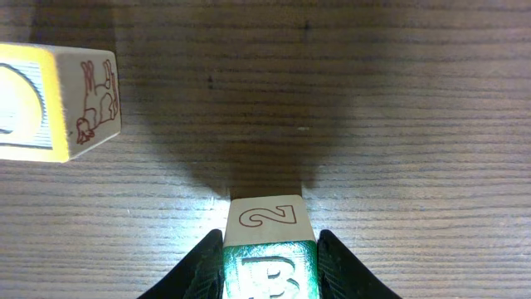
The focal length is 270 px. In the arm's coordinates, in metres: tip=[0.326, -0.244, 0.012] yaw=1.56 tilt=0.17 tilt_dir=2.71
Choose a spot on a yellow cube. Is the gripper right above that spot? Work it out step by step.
Yellow cube: at (50, 99)
Where the gripper would land: (265, 245)
Gap right in the image ≈ -0.055 m
Gap up in the image ≈ 0.051 m
Image right, in the arm's axes = (cos(yaw), sin(yaw)) = (cos(1.56), sin(1.56)) = (0.011, 1.000)
Image up, in the arm's axes = (-sin(yaw), cos(yaw)) = (-1.000, 0.011)
Move = gap right · image right + gap up · image up = -0.055 · (0.011, 1.000) + 0.051 · (-1.000, 0.011) = (-0.052, -0.054) m
New position = tip + move = (0.326, -0.244) + (-0.052, -0.054) = (0.274, -0.298) m
Length of the move = √((-0.052)² + (-0.054)²) = 0.075 m
Lined up (within 0.02 m)? 0.075 ≥ 0.02, so no
